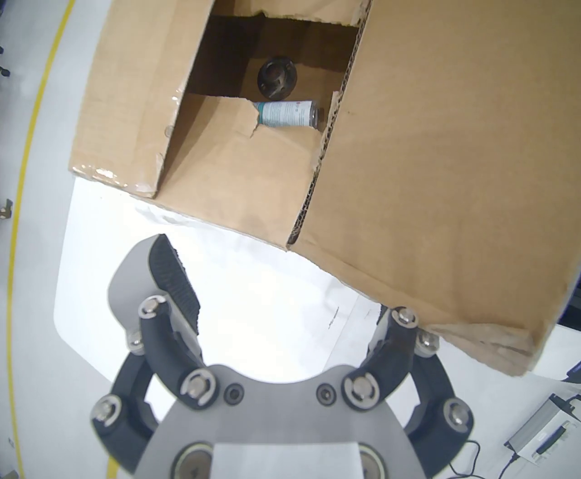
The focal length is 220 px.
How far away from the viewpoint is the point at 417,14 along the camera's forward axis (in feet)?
0.352

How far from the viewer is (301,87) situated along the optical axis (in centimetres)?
29.0

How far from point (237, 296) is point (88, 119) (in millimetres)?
282

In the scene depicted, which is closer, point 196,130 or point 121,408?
point 121,408

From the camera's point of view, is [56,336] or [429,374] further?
[56,336]

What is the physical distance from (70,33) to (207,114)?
0.658 metres

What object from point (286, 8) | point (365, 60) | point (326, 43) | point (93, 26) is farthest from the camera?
point (93, 26)

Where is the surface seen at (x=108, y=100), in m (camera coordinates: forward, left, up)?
(0.184, 0.158, 0.128)

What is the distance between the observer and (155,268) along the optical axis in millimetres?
90

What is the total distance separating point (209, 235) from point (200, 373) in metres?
0.314

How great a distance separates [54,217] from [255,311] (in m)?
0.527

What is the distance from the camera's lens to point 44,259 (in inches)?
19.36

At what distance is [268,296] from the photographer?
335mm

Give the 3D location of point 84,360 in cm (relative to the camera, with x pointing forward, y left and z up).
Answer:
(50.8, 49.8, -30.0)

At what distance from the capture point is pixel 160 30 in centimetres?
16.6

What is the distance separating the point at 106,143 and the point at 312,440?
25.7 centimetres

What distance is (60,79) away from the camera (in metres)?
0.458

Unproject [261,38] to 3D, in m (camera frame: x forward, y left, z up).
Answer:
(0.304, 0.031, 0.300)

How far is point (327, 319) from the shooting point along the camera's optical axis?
31.2 centimetres

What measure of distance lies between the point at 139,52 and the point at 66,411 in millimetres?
945

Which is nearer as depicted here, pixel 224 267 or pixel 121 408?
pixel 121 408

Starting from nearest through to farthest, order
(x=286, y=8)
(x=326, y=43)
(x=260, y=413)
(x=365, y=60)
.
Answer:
(x=260, y=413) → (x=365, y=60) → (x=286, y=8) → (x=326, y=43)

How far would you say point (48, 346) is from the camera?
55.1cm
